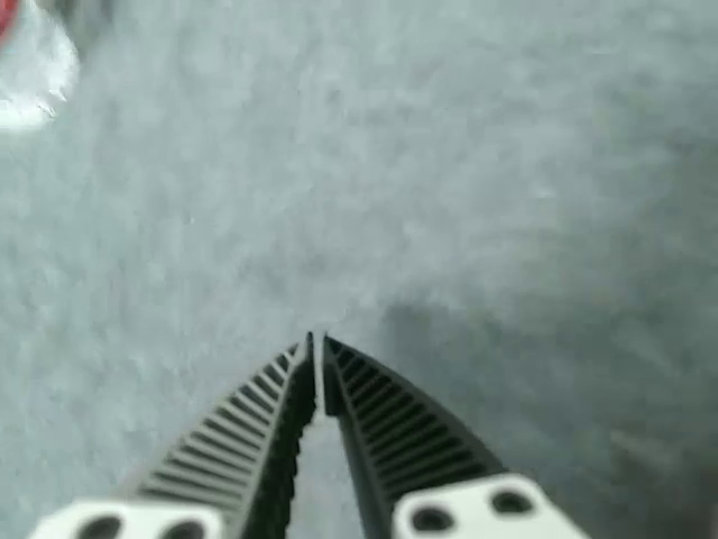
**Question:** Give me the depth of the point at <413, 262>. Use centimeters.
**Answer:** 15.8

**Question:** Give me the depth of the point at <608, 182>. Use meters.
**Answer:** 0.141

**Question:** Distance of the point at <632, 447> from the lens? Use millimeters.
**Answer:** 117

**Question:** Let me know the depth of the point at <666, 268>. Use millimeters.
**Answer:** 126

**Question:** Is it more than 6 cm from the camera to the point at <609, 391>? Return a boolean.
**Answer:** true

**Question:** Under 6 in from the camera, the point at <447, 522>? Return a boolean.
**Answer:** true

